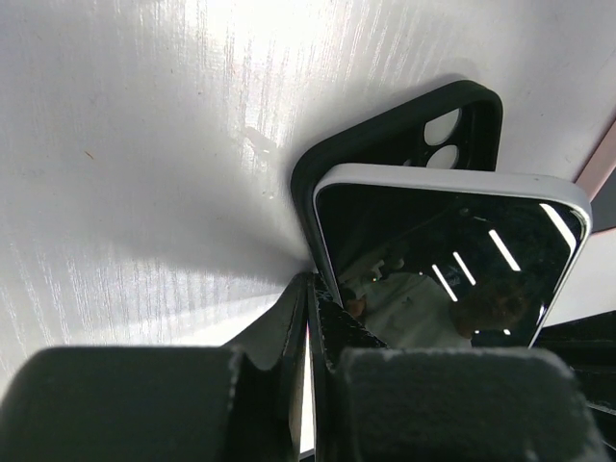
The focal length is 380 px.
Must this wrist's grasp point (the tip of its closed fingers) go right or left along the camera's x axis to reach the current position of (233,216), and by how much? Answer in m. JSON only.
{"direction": "left", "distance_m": 0.021}

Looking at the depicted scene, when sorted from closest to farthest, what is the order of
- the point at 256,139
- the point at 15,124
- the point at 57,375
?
the point at 57,375
the point at 15,124
the point at 256,139

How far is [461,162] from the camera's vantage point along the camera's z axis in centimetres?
14.2

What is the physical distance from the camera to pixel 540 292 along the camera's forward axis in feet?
0.415

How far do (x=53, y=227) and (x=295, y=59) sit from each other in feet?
0.239

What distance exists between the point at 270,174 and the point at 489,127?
0.080 meters

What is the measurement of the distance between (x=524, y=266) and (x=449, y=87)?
0.203 feet

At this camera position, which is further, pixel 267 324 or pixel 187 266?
pixel 187 266

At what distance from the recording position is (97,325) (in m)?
0.117

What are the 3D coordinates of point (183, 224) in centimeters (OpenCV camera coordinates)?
(-3.6, -0.3, 10.8)

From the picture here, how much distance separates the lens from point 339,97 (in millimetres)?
104

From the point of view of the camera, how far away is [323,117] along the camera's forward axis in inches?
4.18

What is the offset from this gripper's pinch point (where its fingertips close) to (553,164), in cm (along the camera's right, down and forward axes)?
(11.4, -5.1, 2.3)

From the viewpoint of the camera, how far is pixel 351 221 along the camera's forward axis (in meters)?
0.116

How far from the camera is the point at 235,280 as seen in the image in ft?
0.427

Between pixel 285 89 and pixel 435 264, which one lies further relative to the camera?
pixel 435 264

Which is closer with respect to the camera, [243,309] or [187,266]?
[187,266]

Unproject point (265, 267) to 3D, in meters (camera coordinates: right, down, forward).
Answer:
(-0.016, 0.010, 0.132)

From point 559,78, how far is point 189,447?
167mm

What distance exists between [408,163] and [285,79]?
52 mm

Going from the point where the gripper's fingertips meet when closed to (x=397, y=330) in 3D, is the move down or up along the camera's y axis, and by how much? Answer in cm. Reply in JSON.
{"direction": "down", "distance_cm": 1.9}

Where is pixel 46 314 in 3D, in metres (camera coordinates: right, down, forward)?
(-0.075, 0.022, 0.107)

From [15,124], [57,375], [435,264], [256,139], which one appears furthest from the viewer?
[435,264]

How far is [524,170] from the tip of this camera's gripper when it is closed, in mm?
108

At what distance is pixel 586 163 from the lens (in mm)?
185

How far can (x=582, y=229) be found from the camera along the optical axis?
106 mm

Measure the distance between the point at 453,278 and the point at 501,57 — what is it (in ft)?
0.243
